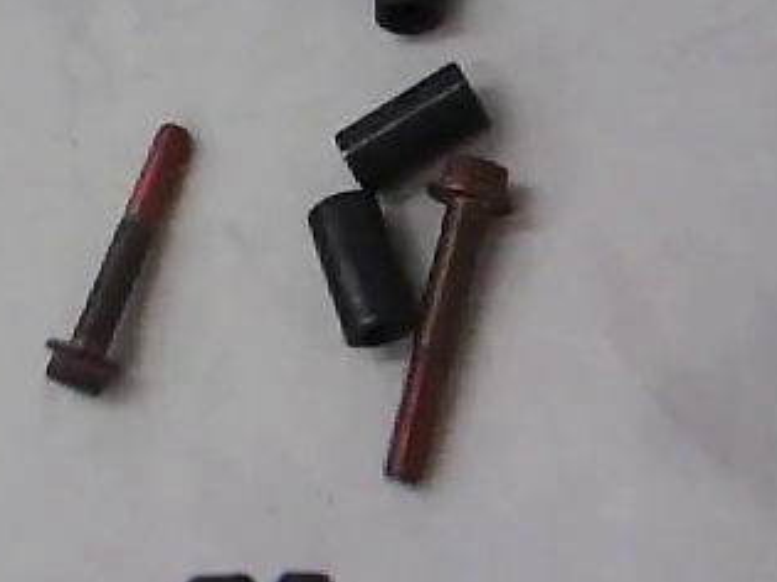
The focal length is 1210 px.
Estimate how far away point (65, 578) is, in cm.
29.9
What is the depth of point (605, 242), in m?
0.276
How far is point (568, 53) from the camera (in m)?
0.296
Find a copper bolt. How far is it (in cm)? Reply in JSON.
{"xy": [474, 186], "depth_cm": 27.8}
